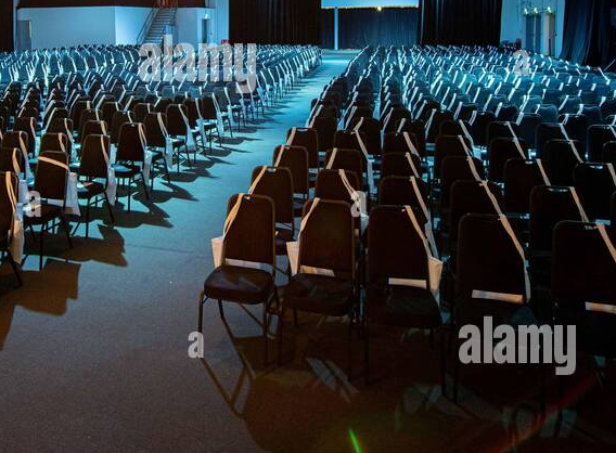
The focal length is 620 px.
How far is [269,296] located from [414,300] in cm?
92

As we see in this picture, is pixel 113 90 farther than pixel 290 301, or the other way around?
pixel 113 90

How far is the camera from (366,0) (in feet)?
98.2

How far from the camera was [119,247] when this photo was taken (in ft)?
18.5

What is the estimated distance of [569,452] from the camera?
335cm

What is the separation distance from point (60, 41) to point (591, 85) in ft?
77.2

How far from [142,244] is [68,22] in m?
25.8

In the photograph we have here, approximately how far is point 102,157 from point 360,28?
3099cm

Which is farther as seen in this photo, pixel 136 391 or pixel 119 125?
pixel 119 125

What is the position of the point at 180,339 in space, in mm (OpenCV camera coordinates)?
(-839, 702, 4093)

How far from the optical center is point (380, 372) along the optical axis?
3960 mm

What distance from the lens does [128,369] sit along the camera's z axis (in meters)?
3.70

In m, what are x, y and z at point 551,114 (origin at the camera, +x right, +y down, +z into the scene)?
(3.38, -1.68, 9.50)

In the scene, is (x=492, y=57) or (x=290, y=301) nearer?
(x=290, y=301)

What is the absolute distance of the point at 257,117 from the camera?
1377 cm

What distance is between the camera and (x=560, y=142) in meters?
6.52

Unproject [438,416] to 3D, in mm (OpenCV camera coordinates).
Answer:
(616, 922, 3560)

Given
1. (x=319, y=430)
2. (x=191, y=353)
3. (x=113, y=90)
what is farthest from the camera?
(x=113, y=90)

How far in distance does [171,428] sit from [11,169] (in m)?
3.49

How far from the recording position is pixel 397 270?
158 inches

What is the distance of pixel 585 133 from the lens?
8.53m

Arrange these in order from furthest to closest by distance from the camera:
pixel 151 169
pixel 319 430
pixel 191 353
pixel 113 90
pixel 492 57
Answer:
pixel 492 57, pixel 113 90, pixel 151 169, pixel 191 353, pixel 319 430

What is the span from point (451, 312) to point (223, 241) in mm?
1423
